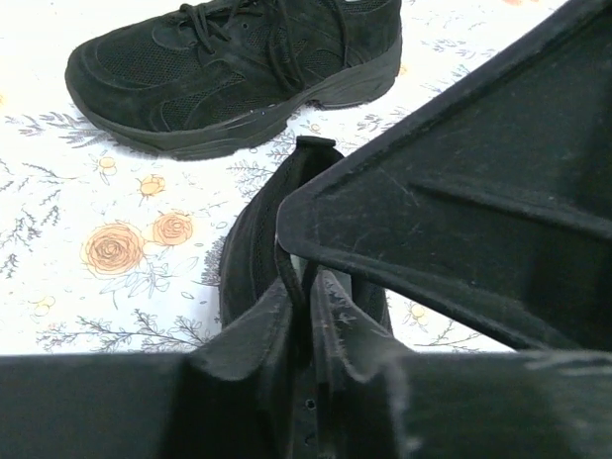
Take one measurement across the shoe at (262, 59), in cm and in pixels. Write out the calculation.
Real size ≈ 25.1 cm
Edges: (93, 122), (399, 9)
Size in pixels = sqrt((399 - 93)^2 + (122 - 9)^2) = 326 px
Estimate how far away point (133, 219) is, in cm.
29.4
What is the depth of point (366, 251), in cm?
9.4
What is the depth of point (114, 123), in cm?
28.9
